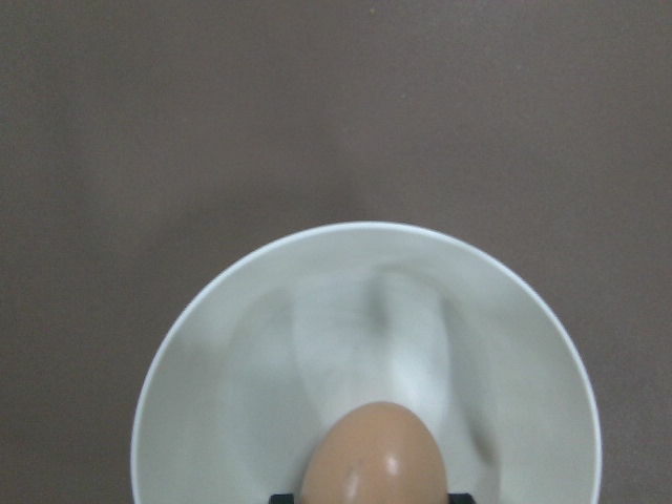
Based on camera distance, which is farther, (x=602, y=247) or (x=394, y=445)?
(x=602, y=247)

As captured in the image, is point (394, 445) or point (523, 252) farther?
point (523, 252)

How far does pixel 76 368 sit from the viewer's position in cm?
16.7

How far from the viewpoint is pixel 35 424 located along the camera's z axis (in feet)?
0.545

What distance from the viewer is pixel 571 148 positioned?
0.172m

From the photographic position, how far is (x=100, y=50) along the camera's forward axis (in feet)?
0.552

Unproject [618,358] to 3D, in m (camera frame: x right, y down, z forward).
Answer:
(0.100, 0.037, 0.172)

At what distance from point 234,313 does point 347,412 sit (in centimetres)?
5.1

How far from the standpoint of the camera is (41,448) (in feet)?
0.545

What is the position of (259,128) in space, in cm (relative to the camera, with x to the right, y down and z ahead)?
(-2.7, -4.4, 16.9)

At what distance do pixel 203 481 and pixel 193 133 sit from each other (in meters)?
0.115

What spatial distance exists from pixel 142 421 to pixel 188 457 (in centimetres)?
2.0

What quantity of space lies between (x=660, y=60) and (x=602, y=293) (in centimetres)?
8.6

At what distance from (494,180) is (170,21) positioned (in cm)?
12.5

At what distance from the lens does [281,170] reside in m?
0.169

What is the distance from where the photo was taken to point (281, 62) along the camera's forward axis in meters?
0.170

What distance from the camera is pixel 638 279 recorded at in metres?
0.172

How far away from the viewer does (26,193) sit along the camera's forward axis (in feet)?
0.548

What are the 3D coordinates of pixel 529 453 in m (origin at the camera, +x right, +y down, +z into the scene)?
(0.063, 0.065, 0.159)
